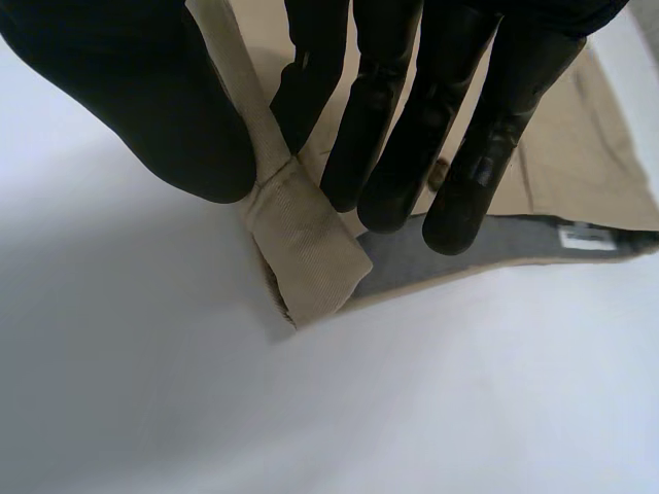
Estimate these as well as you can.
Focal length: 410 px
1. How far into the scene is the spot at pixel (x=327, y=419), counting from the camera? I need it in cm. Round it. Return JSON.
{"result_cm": 20}
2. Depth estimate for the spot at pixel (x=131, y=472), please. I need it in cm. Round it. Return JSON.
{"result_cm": 15}
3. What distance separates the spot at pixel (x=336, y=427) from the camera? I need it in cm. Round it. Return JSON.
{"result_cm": 20}
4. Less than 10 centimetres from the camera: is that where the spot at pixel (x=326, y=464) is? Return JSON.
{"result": false}
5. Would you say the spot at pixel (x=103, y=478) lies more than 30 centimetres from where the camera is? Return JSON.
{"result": false}
